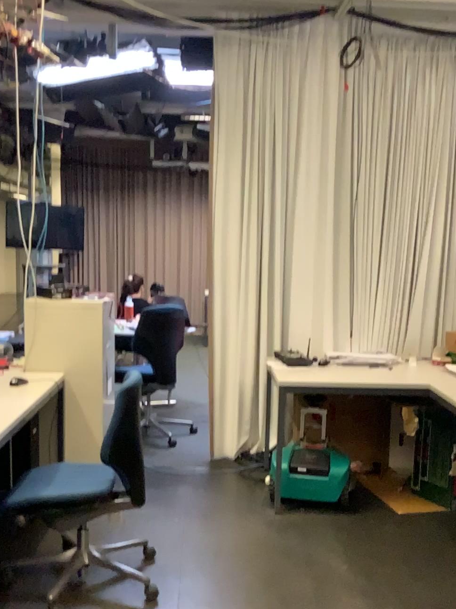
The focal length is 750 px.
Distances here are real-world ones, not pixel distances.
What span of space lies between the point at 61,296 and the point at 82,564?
173 centimetres

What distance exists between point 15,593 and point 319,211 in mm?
2931

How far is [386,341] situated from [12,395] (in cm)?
253

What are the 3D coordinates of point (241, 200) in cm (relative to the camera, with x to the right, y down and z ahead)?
(9, -66, 479)

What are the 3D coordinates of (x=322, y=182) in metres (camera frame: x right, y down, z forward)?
(0.61, -0.77, 4.81)

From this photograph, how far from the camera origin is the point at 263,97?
474cm

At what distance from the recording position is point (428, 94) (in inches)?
188

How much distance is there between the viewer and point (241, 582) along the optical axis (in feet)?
10.4

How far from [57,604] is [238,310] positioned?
236cm

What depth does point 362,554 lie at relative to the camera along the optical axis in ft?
11.4

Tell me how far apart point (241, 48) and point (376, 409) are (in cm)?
243

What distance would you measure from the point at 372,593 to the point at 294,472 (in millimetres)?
1119

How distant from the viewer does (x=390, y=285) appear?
485cm

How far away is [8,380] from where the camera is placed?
374 cm

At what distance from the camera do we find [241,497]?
168 inches

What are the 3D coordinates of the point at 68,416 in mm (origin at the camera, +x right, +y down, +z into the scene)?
(-877, 615, 4114)

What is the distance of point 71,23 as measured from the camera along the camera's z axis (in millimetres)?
4670

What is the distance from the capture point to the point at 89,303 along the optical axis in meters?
4.09
